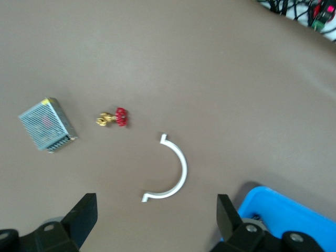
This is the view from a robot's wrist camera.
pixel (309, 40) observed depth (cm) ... 52
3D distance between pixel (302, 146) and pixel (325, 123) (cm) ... 8
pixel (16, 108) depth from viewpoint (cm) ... 59
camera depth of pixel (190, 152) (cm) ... 57
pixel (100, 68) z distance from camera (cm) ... 57
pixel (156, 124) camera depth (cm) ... 57
